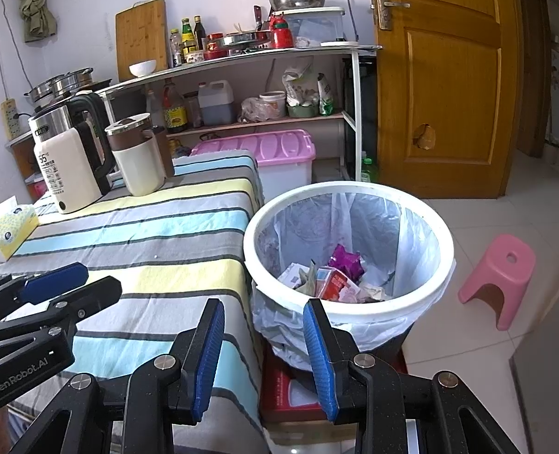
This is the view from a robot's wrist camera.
The kitchen shelf at 245,58 — depth? -> 0.922 m
Distance of the white-rimmed trash bin at 356,316 relative to the red box at 291,389? -> 0.274 m
The red box at 291,389 or the pink stool at 499,278: which one is nearer the camera? -> The red box
Please compute the straight-line distance between the striped table at 171,241 and the kitchen shelf at 245,58. -> 0.866 m
The striped table at 171,241: more than 0.25 m from the lens or not? -> Yep
Estimate the distance between the camera and the surface at 32,107. -> 1.078 m
